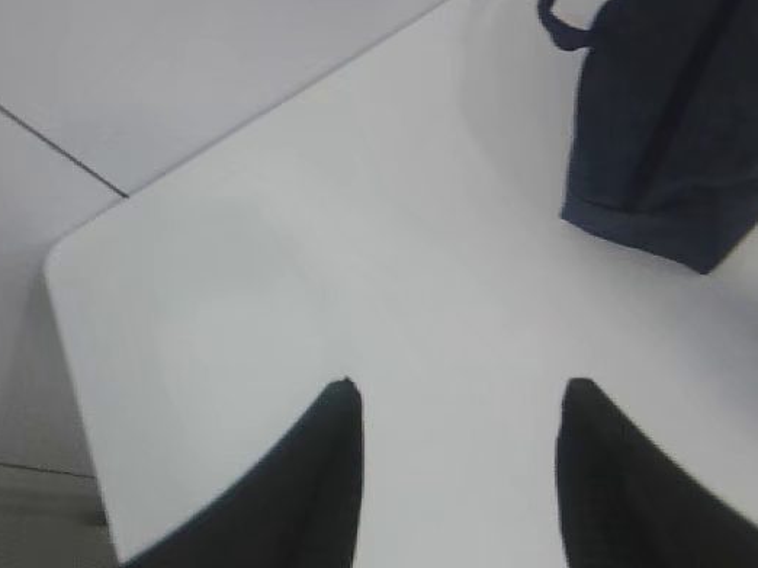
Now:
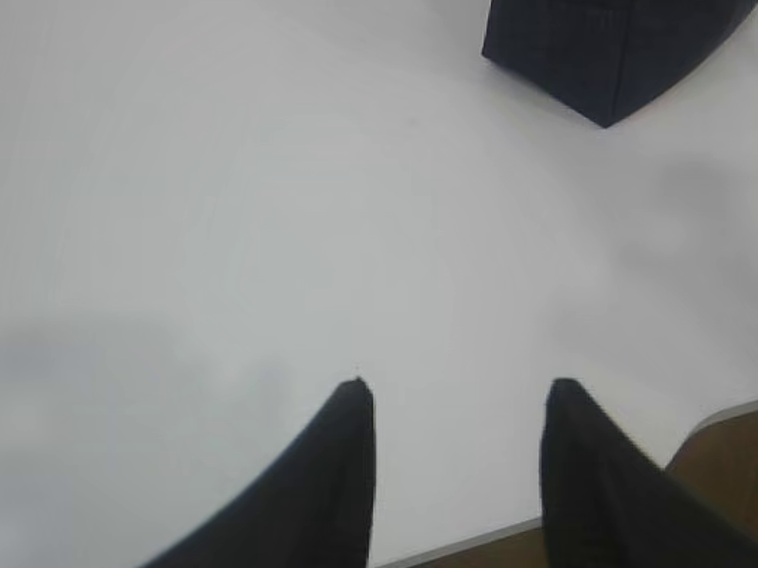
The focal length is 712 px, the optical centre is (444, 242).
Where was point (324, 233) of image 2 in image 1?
[489, 477]
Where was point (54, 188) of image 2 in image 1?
hidden
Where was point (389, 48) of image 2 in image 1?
[464, 230]
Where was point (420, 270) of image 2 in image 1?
hidden
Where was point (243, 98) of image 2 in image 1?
[355, 335]
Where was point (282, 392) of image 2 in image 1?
out of view
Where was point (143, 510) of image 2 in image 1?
out of view
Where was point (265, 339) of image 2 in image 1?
out of view
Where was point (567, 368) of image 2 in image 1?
out of view
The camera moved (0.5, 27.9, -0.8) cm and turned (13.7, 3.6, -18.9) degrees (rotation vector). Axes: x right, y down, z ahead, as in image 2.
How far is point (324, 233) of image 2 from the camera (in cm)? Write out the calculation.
Match in image 1: (489, 477)
Lens distortion: small
With the camera's turn undone = (489, 477) rotated by (-13.7, -3.6, 18.9) degrees = (329, 678)
Parallax in y = 678 - 233 = 445 px
Pixels from centre = 678 - 242 = 436 px
Depth = (focal length × move down - pixels from centre × move ahead) / parallax = (712 × 27.9 - 436 × (-0.8)) / 445 = (19864.8 - (-348.8)) / 445 = 20213.6 / 445 = 45.4 cm
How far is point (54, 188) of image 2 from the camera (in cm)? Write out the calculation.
Match in image 1: hidden, so can't triangulate
Depth by eye ≈ 48.6 cm
